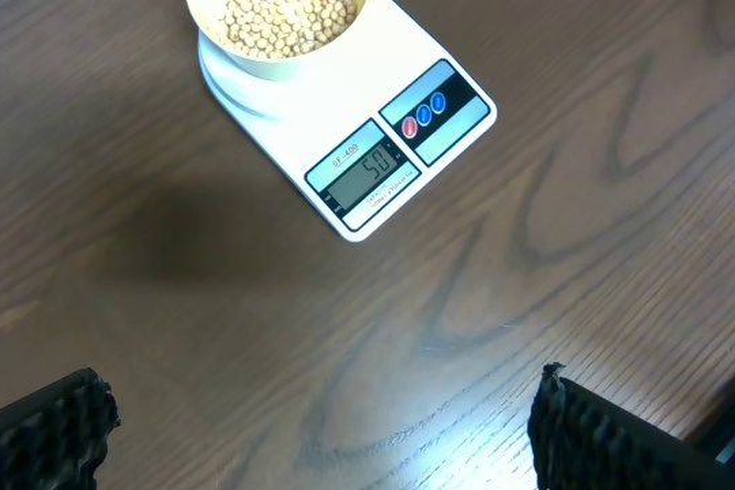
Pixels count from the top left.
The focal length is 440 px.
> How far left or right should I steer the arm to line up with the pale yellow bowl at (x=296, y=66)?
1.8cm to the left
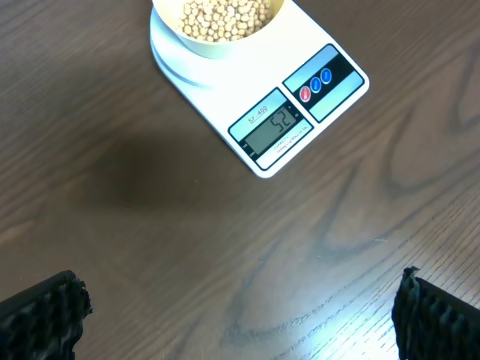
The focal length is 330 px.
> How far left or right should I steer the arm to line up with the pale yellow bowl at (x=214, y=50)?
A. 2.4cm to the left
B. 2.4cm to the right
A.
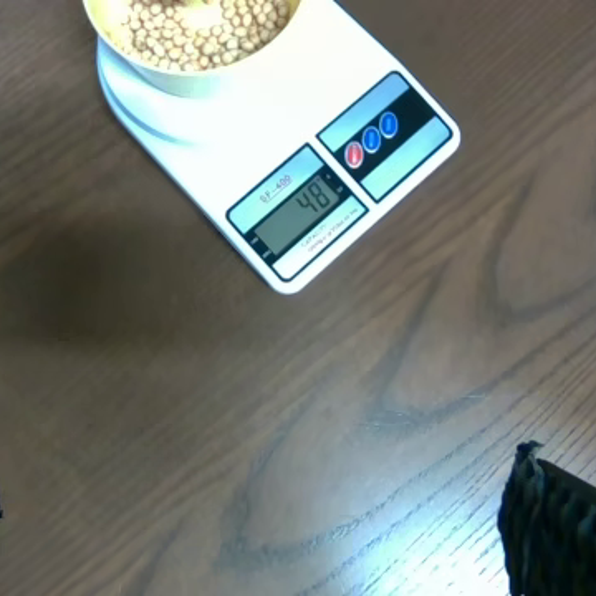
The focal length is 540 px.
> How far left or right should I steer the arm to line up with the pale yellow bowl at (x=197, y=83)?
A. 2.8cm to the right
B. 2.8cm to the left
B.
